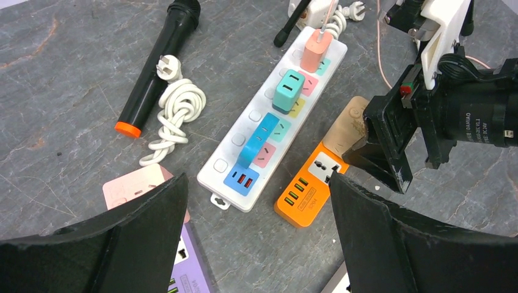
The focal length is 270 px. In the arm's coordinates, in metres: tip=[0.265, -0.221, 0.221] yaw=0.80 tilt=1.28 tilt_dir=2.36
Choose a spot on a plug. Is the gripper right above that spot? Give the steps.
Plug: at (168, 66)
Going straight down, the gripper lands at: (253, 224)
Offset right in the image ~ -0.119 m
Offset up in the image ~ 0.198 m
Image right, in the arm's axes = (cos(yaw), sin(yaw)) = (cos(0.80), sin(0.80)) = (0.697, 0.717)
Image up, in the arm's axes = (-sin(yaw), cos(yaw)) = (-0.717, 0.697)
Move = offset right * image right + offset up * image up = -0.119 * (0.697, 0.717) + 0.198 * (-0.717, 0.697) = (-0.225, 0.053) m
Goal = tip + move = (0.265, -0.221) + (-0.225, 0.053) = (0.040, -0.168) m
Length of the move = sqrt((-0.225)**2 + 0.053**2) = 0.231 m
Lined up (within 0.02 m)? 0.231 >= 0.02, so no
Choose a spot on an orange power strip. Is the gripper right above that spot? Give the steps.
Orange power strip: at (299, 204)
Going straight down, the gripper lands at: (253, 224)
Offset right in the image ~ 0.055 m
Offset up in the image ~ 0.021 m
Image right, in the arm's axes = (cos(yaw), sin(yaw)) = (cos(0.80), sin(0.80)) = (0.697, 0.717)
Image up, in the arm's axes = (-sin(yaw), cos(yaw)) = (-0.717, 0.697)
Move = offset right * image right + offset up * image up = 0.055 * (0.697, 0.717) + 0.021 * (-0.717, 0.697) = (0.023, 0.054) m
Goal = tip + move = (0.265, -0.221) + (0.023, 0.054) = (0.288, -0.167) m
Length of the move = sqrt(0.023**2 + 0.054**2) = 0.059 m
Lined up (within 0.02 m)? 0.059 >= 0.02, so no
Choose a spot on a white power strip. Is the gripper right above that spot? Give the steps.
White power strip: at (216, 169)
Going straight down, the gripper lands at: (253, 224)
Offset right in the image ~ -0.047 m
Offset up in the image ~ 0.063 m
Image right, in the arm's axes = (cos(yaw), sin(yaw)) = (cos(0.80), sin(0.80)) = (0.697, 0.717)
Image up, in the arm's axes = (-sin(yaw), cos(yaw)) = (-0.717, 0.697)
Move = offset right * image right + offset up * image up = -0.047 * (0.697, 0.717) + 0.063 * (-0.717, 0.697) = (-0.078, 0.010) m
Goal = tip + move = (0.265, -0.221) + (-0.078, 0.010) = (0.187, -0.211) m
Length of the move = sqrt((-0.078)**2 + 0.010**2) = 0.079 m
Lined up (within 0.02 m)? 0.079 >= 0.02, so no
